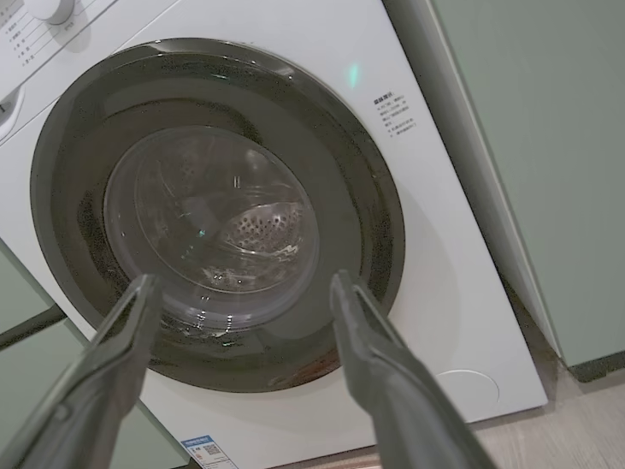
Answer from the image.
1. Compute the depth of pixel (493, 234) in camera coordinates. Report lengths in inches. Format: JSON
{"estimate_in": 23.2}
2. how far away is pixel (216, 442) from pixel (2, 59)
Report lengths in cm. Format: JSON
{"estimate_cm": 69.6}
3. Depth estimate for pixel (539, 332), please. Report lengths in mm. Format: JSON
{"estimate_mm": 722}
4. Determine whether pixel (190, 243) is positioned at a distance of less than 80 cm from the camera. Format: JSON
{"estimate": true}
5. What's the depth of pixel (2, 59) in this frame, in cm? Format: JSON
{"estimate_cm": 44.5}
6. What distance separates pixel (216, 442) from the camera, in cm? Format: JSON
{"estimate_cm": 75.1}
